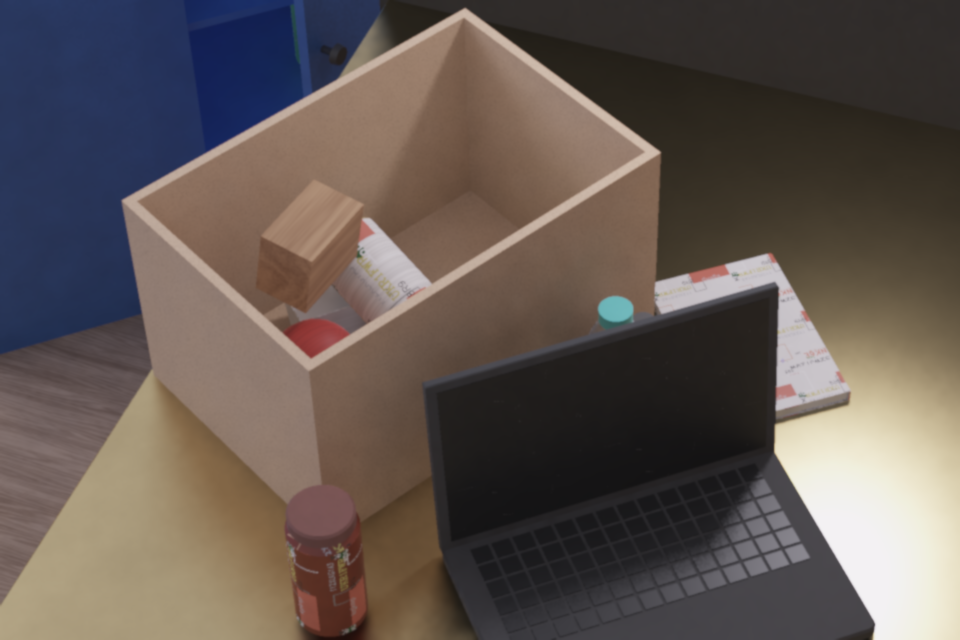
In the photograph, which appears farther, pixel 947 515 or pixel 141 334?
pixel 141 334

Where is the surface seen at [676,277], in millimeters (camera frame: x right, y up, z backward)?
(183, 40, -2254)

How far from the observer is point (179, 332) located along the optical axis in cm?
209.4

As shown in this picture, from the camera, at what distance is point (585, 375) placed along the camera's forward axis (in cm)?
197.1

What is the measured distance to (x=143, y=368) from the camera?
11.140ft

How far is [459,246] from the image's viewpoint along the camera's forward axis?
90.68 inches

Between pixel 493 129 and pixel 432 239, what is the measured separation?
5.02 inches

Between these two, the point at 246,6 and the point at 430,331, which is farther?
the point at 246,6

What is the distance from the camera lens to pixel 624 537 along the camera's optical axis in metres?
2.045

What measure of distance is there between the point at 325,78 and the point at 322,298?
842mm

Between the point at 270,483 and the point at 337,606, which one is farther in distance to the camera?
the point at 270,483

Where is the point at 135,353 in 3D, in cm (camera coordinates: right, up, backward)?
(-48.7, -4.7, -341.6)

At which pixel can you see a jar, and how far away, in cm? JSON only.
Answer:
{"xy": [326, 560], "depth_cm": 191.6}

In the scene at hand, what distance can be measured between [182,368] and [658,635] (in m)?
0.488

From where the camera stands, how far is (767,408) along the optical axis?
6.797 feet

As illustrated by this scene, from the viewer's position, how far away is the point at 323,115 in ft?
7.032

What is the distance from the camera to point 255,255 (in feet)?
7.186

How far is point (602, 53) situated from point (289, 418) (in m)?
0.681

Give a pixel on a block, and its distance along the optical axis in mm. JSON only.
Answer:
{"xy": [309, 246], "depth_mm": 2034}
